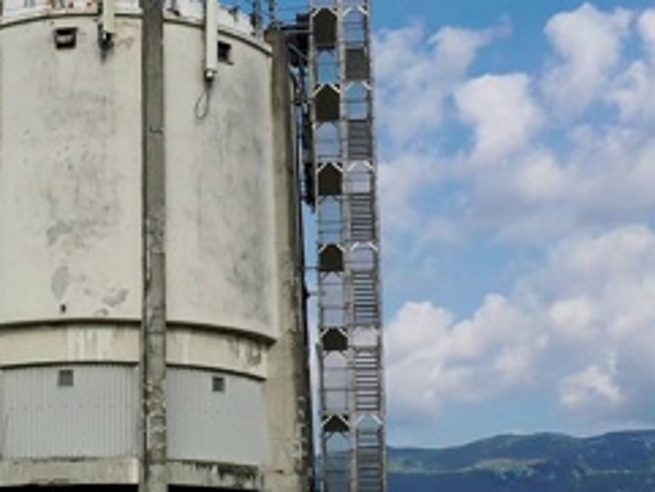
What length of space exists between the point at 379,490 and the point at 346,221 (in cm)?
587

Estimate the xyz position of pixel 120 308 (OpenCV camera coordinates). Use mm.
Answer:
(-3813, 1160, 29181)

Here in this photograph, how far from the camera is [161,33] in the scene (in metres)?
30.8

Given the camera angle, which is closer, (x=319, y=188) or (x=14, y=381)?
(x=14, y=381)

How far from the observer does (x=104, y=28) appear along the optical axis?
30.4 m

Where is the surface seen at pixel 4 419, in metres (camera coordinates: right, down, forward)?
(-6.03, 3.26, 29.24)

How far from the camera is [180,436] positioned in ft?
97.0

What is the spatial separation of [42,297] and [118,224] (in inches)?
78.0

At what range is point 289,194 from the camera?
33011 millimetres

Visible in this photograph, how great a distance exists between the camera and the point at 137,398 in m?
29.1

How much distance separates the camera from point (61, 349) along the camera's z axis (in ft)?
95.9

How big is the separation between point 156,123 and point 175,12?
8.89ft

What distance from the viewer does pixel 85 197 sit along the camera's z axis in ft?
97.4

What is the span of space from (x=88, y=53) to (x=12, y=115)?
192 cm

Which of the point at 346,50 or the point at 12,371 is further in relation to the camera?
the point at 346,50

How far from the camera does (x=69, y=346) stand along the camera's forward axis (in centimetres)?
2923

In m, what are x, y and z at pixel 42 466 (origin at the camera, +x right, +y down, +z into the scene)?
(-5.23, 4.06, 28.84)

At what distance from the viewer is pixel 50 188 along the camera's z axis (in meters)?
29.8

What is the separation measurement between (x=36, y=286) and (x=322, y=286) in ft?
24.3

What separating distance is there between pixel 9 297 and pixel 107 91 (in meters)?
4.44
